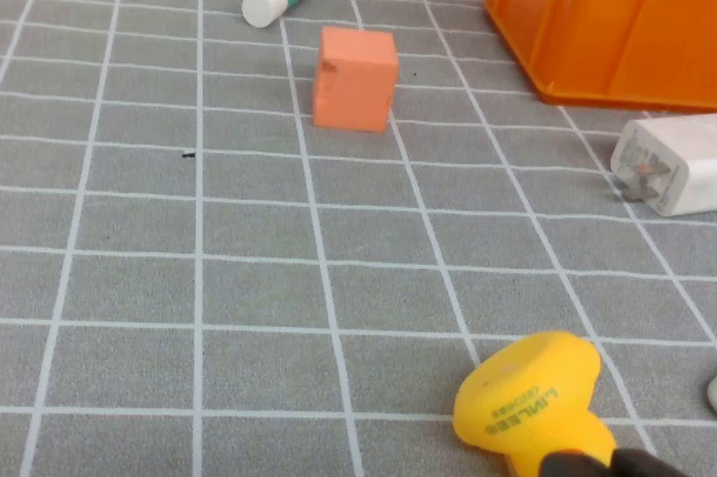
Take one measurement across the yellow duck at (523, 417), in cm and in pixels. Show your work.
Physical size ≈ 4.1 cm
Edges: (462, 441), (594, 391)
Size in the image = √((594 − 462)² + (441 − 391)²) = 141 px
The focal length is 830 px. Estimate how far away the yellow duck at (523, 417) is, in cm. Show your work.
Distance from the camera = focal length × physical size / size in the image = 830 × 4.1 / 141 = 24.1 cm
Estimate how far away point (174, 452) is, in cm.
25.5
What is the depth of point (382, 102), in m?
0.407
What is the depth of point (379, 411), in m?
0.276
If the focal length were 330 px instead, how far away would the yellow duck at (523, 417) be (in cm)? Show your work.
Distance from the camera = focal length × physical size / size in the image = 330 × 4.1 / 141 = 9.6 cm
